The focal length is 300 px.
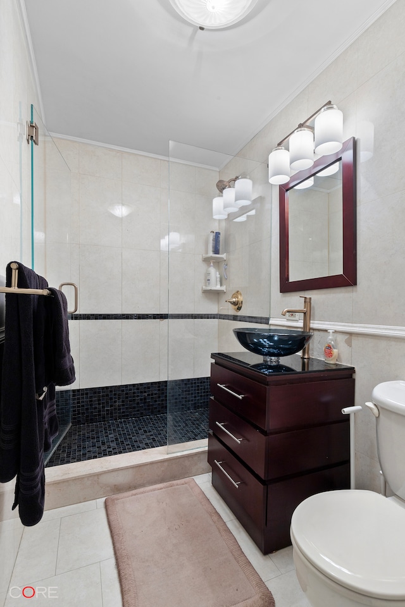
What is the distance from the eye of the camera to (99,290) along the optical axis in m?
2.65

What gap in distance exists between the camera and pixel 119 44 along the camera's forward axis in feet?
5.30

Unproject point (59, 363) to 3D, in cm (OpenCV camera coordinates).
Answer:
(-52, 22, 109)

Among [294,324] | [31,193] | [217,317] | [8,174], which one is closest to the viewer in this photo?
[8,174]

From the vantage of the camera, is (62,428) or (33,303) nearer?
(33,303)

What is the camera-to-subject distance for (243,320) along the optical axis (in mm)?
2326

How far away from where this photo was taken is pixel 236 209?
2.24 metres

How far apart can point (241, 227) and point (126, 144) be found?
4.39 feet

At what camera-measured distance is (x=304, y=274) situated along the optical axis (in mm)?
1866

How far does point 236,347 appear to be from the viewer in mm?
2365

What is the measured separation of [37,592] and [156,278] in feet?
7.13

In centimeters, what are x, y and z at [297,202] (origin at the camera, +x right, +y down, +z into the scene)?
(61, -65, 194)

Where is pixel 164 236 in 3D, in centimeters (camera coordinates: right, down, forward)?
(-36, -64, 288)

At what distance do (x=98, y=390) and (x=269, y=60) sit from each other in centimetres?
265

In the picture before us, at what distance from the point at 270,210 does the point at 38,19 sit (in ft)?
5.39

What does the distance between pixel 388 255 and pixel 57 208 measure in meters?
2.08

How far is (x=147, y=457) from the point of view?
6.23 feet

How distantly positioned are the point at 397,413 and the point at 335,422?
0.41 metres

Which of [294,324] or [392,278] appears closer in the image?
[392,278]

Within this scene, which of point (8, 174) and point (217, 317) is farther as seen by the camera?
point (217, 317)

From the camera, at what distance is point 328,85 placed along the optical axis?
170 cm

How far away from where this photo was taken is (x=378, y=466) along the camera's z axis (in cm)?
138

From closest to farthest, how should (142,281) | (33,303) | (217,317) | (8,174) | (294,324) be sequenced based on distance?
(33,303)
(8,174)
(294,324)
(217,317)
(142,281)
